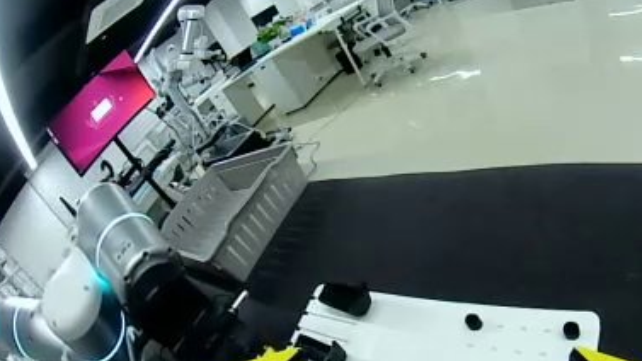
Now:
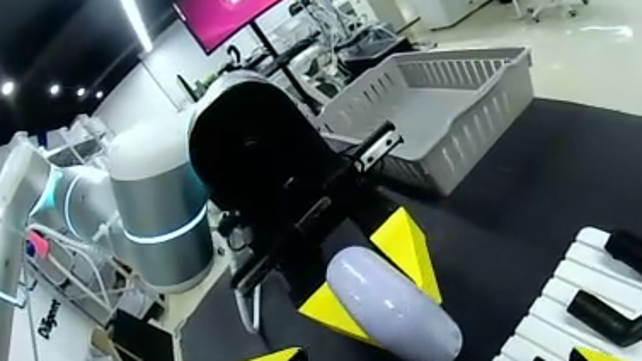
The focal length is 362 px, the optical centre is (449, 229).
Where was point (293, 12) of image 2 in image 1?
[160, 115]
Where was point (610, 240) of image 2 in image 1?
[323, 291]
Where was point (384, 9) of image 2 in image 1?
[241, 100]
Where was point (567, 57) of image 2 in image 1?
[408, 115]
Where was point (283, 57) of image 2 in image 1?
[147, 169]
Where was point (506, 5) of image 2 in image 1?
[352, 76]
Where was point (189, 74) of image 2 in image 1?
[70, 195]
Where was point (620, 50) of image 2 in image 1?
[461, 94]
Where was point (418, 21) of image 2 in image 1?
[273, 107]
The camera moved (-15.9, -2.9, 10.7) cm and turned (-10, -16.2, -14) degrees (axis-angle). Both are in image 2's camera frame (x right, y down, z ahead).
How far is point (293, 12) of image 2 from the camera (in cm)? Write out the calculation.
Match in image 1: (160, 115)
Lens distortion: too large to triangulate
Depth ≈ 442.8 cm
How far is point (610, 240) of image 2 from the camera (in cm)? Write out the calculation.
Match in image 1: (323, 291)
Lens distortion: too large to triangulate
Depth ≈ 26.6 cm
